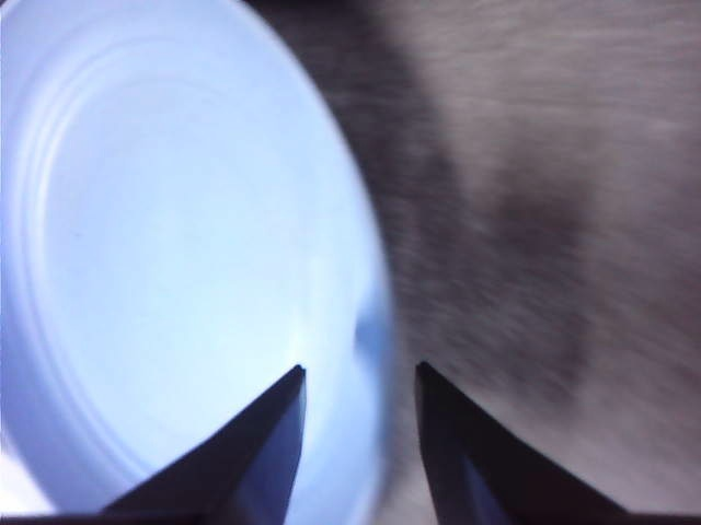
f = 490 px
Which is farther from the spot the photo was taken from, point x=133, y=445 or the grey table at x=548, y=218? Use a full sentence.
Between the grey table at x=548, y=218 and point x=133, y=445, the one that lies farther from the camera is point x=133, y=445.

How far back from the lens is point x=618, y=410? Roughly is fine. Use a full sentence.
The distance between the lens and point x=618, y=410 is 11 cm.

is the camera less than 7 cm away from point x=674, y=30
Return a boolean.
False

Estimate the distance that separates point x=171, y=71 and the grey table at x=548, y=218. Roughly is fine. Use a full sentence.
distance from point x=171, y=71 to the grey table at x=548, y=218 is roughly 12 cm

